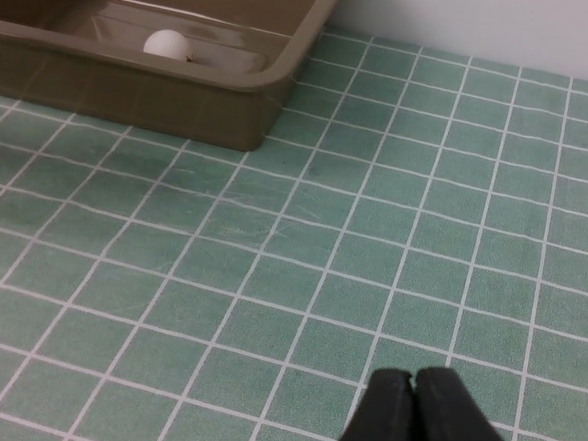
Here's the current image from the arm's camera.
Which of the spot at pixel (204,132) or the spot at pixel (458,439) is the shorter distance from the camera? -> Going with the spot at pixel (458,439).
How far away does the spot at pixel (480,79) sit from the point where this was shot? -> It's roughly 67.1 cm from the lens.
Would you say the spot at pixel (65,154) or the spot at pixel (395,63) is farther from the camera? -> The spot at pixel (395,63) is more distant.
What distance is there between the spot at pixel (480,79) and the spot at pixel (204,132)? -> It comes to 26.6 cm.
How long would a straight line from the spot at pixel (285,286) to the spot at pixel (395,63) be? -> Close to 28.8 cm.
